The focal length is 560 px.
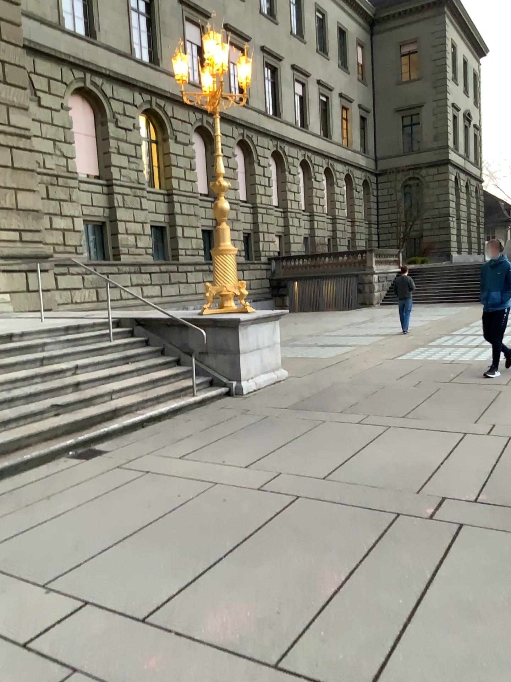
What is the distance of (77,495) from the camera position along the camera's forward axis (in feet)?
14.4

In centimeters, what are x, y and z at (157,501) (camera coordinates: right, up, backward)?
(-73, -125, -421)

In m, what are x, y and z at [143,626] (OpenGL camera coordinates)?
(-0.52, -1.38, -2.66)

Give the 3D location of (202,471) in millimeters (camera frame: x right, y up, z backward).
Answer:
(-442, -1171, -4797)

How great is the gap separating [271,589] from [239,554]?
0.43 m

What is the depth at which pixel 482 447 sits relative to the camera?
16.1ft

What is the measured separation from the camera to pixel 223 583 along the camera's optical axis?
3.00 meters

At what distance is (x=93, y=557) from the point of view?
3.38m

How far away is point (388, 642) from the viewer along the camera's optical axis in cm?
245

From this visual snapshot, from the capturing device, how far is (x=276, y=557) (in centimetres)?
326

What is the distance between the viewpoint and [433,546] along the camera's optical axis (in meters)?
3.26

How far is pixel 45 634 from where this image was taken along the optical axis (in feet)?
8.72

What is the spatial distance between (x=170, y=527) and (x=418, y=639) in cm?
180

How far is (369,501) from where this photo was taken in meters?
3.98
